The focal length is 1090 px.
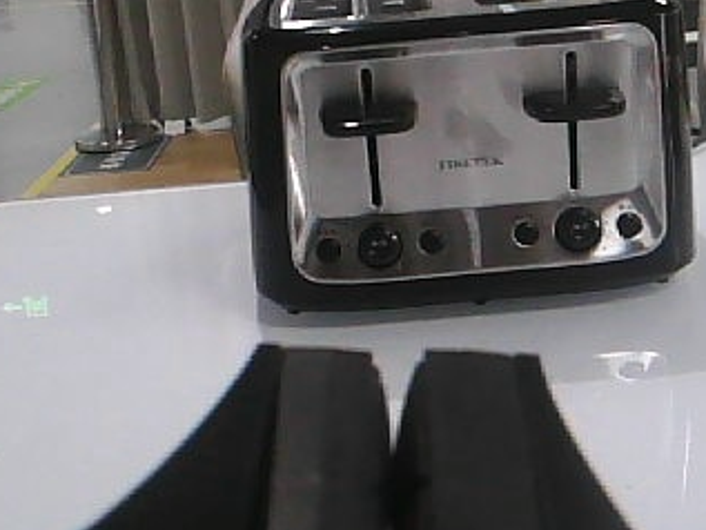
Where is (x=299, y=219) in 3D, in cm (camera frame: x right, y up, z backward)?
(-3.1, 2.6, -62.4)

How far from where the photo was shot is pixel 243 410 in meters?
0.10

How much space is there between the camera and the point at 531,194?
62.3 centimetres

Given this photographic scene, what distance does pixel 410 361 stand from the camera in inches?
23.25

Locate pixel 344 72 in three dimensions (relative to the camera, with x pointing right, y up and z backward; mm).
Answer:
(-5, 107, -598)

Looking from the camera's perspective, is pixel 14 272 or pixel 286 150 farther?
pixel 14 272

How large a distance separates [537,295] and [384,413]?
544 millimetres

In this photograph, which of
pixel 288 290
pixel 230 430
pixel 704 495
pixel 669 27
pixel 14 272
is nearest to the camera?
pixel 230 430

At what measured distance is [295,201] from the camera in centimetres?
62.1

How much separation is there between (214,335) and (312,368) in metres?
0.54

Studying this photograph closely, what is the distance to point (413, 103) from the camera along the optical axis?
0.60 metres

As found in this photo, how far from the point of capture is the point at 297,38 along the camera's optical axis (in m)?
0.60

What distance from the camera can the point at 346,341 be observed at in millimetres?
621

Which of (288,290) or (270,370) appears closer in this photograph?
(270,370)

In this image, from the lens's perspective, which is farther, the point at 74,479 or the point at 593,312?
the point at 593,312

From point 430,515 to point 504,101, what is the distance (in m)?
0.53

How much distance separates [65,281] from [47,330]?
79 millimetres

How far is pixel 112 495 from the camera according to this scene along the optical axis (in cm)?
49.8

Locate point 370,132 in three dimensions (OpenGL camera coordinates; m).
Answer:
(0.010, 0.073, -0.595)

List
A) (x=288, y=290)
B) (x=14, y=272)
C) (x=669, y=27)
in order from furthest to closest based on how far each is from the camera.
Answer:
(x=14, y=272) > (x=288, y=290) > (x=669, y=27)

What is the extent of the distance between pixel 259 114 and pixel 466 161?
4.72 inches

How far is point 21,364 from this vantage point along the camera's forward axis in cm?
63.6

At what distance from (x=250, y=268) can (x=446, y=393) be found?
25.17 inches
